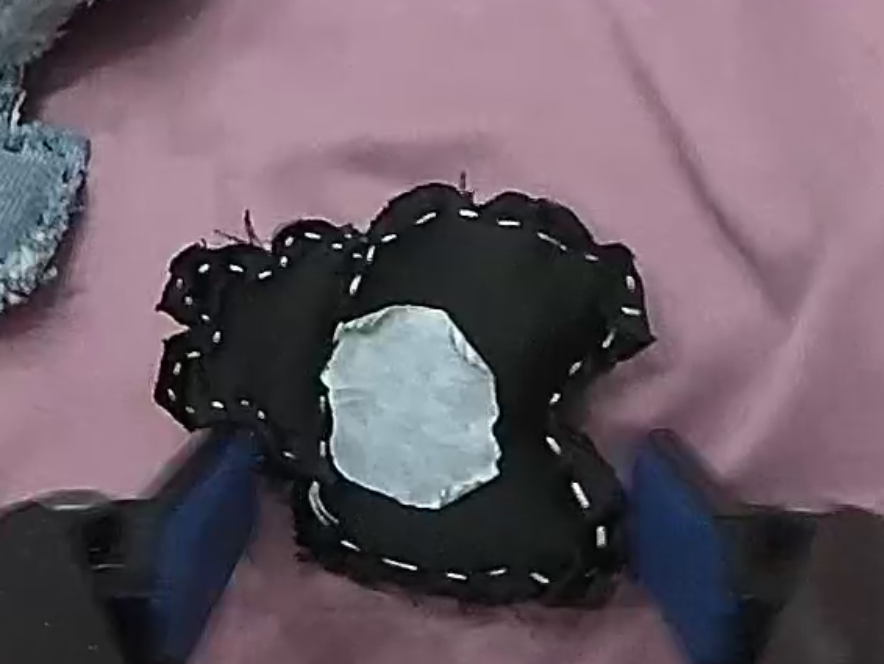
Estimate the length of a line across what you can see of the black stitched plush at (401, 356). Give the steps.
Actual span ≈ 4.7 cm
Opposite edges: (374, 583), (422, 186)
Apparent span = sqrt((422 - 374)^2 + (583 - 186)^2) = 400 px
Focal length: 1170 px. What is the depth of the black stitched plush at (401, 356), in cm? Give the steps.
Depth = focal length * actual span / apparent span = 1170 * 4.7 / 400 = 13.7 cm
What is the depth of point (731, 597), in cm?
8.9
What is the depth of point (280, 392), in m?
0.138
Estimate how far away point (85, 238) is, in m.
0.193
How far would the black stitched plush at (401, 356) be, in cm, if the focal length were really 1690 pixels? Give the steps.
Depth = focal length * actual span / apparent span = 1690 * 4.7 / 400 = 19.9 cm
